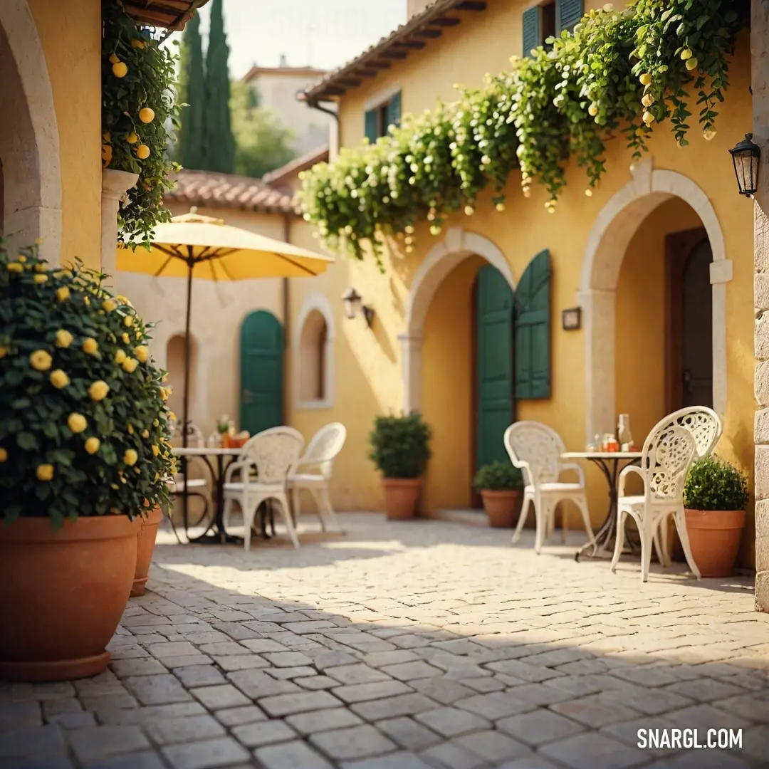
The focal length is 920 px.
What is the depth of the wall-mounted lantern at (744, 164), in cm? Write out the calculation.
Endpoints: (742, 140), (755, 193)
True size ≈ 28.9 cm
Size in the image = √((755 − 742)² + (193 − 140)²) = 55 px
Distance from the camera = focal length × true size ÷ size in the image = 920 × 28.9 ÷ 55 = 483.4 cm
